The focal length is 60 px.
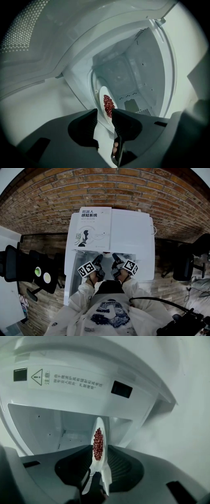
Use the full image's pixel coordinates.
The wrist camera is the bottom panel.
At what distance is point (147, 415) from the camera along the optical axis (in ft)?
0.271

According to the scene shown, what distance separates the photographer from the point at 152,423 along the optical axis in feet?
0.299

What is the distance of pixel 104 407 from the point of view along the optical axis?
0.197 feet

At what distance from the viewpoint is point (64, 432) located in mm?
336

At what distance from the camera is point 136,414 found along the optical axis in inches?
2.97

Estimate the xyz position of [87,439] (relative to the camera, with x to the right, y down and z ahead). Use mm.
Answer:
(-105, 125, 369)

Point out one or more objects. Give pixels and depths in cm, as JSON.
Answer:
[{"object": "warning label", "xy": [66, 379], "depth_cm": 3.7}]

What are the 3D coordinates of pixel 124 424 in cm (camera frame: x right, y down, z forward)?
(3.2, 0.8, 10.0)

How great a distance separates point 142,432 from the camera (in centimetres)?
10.8

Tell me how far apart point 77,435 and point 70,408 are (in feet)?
1.206

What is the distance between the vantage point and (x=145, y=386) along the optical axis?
54 millimetres

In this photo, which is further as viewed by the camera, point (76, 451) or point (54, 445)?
point (54, 445)

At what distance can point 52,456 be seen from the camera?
4.7 cm

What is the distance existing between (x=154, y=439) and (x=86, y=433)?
37.9 centimetres

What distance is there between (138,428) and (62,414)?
1.121 ft

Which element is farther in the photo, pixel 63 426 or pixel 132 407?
pixel 63 426

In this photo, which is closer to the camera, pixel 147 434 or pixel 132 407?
pixel 132 407

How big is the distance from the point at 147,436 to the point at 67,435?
392mm
